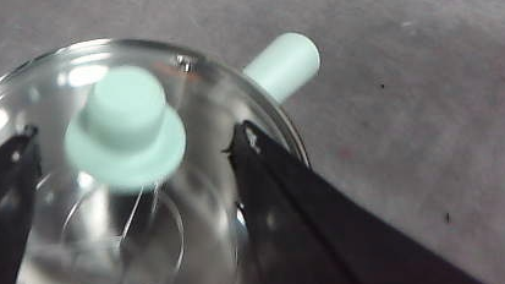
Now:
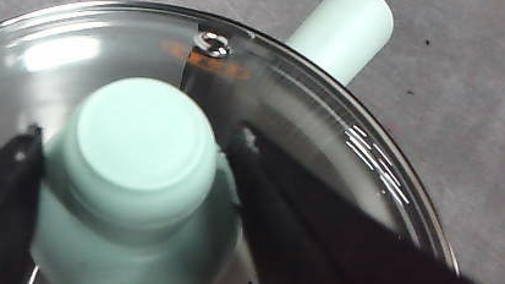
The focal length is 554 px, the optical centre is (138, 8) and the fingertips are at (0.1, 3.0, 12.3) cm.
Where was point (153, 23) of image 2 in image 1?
[145, 53]
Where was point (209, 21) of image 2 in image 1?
[181, 50]
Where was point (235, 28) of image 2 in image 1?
[196, 54]
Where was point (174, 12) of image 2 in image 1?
[159, 45]
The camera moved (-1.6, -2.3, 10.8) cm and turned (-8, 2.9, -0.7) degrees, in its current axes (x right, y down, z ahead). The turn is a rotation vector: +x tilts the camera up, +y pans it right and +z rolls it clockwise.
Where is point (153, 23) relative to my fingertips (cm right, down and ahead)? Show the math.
Same point in image 1: (145, 53)
Lens distortion: small
With the camera's turn undone = (145, 53) rotated by (8, -2.9, 0.7) degrees = (117, -25)
Shift in y = -25 - 23 = -48 px
Pixels from centre = -25 - 8 = -33 px
Depth = (focal length * move down - pixels from centre * move ahead) / shift = (554 * (-2.3) - (-33) * 10.8) / (-48) = (-1274.2 - (-356.4)) / (-48) = -917.8 / (-48) = 19.1 cm
Right of the camera = (x - centre x) * depth / focal length = (153 - 138) * 19.1 / 554 = 0.5 cm
Down from the camera = (y - centre y) * depth / focal length = (23 - 8) * 19.1 / 554 = 0.5 cm
From the fingertips = (right, down, depth) - fingertips = (0.5, 0.5, 19.1) - (0.1, 3.0, 12.3) = (0.4, -2.5, 6.8) cm
Would the fingertips close on that exact spot? no
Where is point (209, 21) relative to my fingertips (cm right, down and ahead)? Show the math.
Same point in image 1: (181, 50)
Lens distortion: small
With the camera's turn undone = (181, 50) rotated by (8, -2.9, 0.7) degrees = (153, -27)
Shift in x = 153 - 209 = -56 px
Pixels from centre = 153 - 138 = 15 px
Depth = (focal length * move right - pixels from centre * move ahead) / shift = (554 * (-1.6) - 15 * 10.8) / (-56) = (-886.4 - 162) / (-56) = -1048.4 / (-56) = 18.7 cm
Right of the camera = (x - centre x) * depth / focal length = (209 - 138) * 18.7 / 554 = 2.4 cm
Down from the camera = (y - centre y) * depth / focal length = (21 - 8) * 18.7 / 554 = 0.4 cm
From the fingertips = (right, down, depth) - fingertips = (2.4, 0.4, 18.7) - (0.1, 3.0, 12.3) = (2.3, -2.6, 6.4) cm
Would the fingertips close on that exact spot? no
